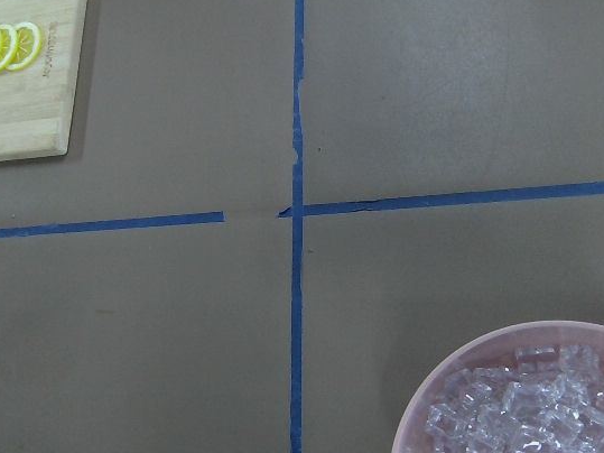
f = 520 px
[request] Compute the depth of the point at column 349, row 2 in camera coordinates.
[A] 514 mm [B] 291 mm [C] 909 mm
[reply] A
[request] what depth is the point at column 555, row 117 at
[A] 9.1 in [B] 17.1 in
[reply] B
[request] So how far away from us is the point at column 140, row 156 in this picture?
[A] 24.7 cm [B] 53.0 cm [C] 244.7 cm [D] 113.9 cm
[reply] B
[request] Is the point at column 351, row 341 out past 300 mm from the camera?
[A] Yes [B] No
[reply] A
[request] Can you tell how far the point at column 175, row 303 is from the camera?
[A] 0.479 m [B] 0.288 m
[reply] A
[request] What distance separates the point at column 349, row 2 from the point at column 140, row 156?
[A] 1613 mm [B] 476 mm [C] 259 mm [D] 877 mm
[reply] C
